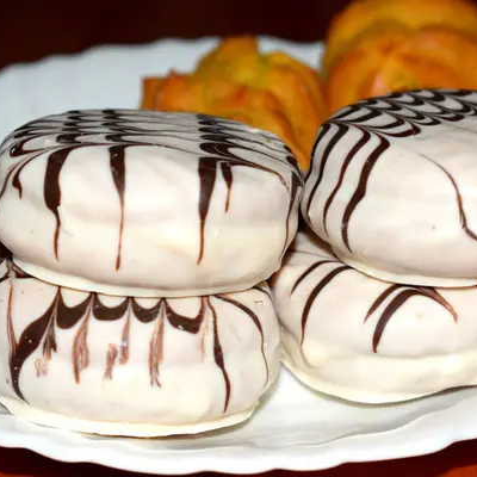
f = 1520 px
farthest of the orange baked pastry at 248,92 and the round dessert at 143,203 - the orange baked pastry
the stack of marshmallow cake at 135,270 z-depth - 34.3 cm
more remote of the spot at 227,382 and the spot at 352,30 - the spot at 352,30
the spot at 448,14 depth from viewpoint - 48.4 cm
